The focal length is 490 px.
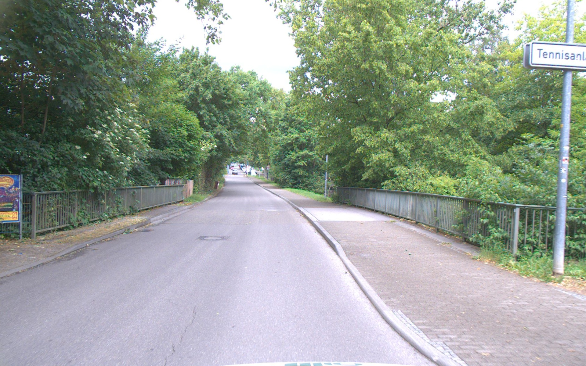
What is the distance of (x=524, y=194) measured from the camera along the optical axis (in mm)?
9161

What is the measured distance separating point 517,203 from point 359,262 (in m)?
3.09

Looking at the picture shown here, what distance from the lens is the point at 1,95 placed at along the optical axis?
12218mm

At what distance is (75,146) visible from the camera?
12.3m

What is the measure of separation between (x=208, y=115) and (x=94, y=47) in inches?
1101

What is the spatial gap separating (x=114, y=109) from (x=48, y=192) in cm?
293

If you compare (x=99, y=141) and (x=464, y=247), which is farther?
(x=99, y=141)

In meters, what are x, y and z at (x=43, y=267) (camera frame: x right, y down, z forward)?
(-4.45, 1.46, 8.63)

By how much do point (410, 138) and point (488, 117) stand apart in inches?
152

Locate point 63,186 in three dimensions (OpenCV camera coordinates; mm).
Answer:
(-5928, 146, 12487)

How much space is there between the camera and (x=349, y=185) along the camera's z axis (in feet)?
96.8

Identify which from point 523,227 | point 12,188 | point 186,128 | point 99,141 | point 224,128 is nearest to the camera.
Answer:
point 523,227

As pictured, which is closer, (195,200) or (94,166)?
(94,166)

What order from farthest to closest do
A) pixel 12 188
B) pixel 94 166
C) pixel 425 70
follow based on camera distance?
pixel 425 70, pixel 94 166, pixel 12 188

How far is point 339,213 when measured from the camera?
19963mm

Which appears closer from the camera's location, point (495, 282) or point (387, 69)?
point (495, 282)

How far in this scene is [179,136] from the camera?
1098 inches

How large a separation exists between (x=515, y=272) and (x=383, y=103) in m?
15.8

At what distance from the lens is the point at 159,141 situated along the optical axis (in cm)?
2661

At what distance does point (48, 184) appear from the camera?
1128 cm

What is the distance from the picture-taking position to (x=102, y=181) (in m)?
14.1

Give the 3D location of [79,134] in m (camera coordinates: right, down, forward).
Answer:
(-5.46, -1.07, 12.32)

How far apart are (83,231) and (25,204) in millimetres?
1947
